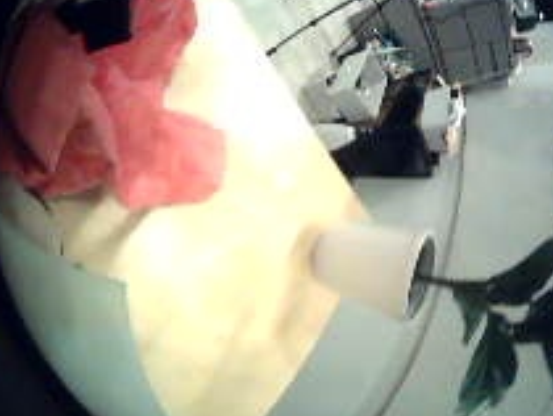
Let me know whether pixel x=217, y=22 is farther from the camera than 10 centimeters. Answer: Yes
what depth is pixel x=385, y=272 at Answer: Approximately 29.3 centimeters
What's the distance from my viewpoint to pixel x=306, y=309? Answer: Approximately 44.3 centimeters
distance from pixel x=306, y=309 to pixel x=248, y=177? Answer: Approximately 31.9 centimeters
Checking: how far is pixel x=251, y=185 from my camera right now? Answer: Approximately 33.6 centimeters
Which one is less deep in the scene, pixel x=248, y=177 or pixel x=335, y=219? Answer: Pixel x=248, y=177
